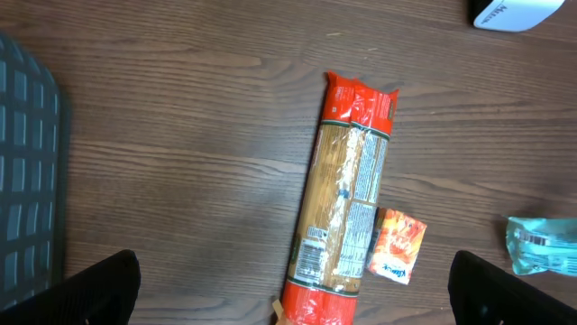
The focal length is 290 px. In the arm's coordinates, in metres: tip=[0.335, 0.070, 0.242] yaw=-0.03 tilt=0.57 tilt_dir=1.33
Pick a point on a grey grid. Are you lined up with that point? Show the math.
Grey grid: pixel (29, 89)
Going straight down, the gripper lands at: (260, 213)
Offset right in the picture ≈ -0.198 m
Offset up in the picture ≈ 0.108 m
Picture right, in the arm's axes = (cos(yaw), sin(yaw)) = (cos(-0.03), sin(-0.03)) = (1.000, -0.030)
Picture up, in the arm's axes = (-sin(yaw), cos(yaw)) = (0.030, 1.000)
Move = offset right * picture right + offset up * picture up = -0.198 * (1.000, -0.030) + 0.108 * (0.030, 1.000) = (-0.195, 0.114) m
Goal = tip + move = (0.335, 0.070) + (-0.195, 0.114) = (0.140, 0.184) m
Length of the move = sqrt((-0.195)^2 + 0.114^2) = 0.226 m
Lined up (within 0.02 m)? 0.226 >= 0.02, so no
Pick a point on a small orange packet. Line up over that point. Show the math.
Small orange packet: pixel (399, 230)
Going straight down, the gripper lands at: (260, 213)
Offset right in the picture ≈ 0.158 m
Offset up in the picture ≈ -0.017 m
Picture right, in the arm's axes = (cos(yaw), sin(yaw)) = (cos(-0.03), sin(-0.03)) = (1.000, -0.030)
Picture up, in the arm's axes = (-sin(yaw), cos(yaw)) = (0.030, 1.000)
Move = offset right * picture right + offset up * picture up = 0.158 * (1.000, -0.030) + (-0.017) * (0.030, 1.000) = (0.157, -0.022) m
Goal = tip + move = (0.335, 0.070) + (0.157, -0.022) = (0.492, 0.048) m
Length of the move = sqrt(0.157^2 + (-0.022)^2) = 0.159 m
Lined up to begin with (within 0.02 m)? 0.159 >= 0.02, so no
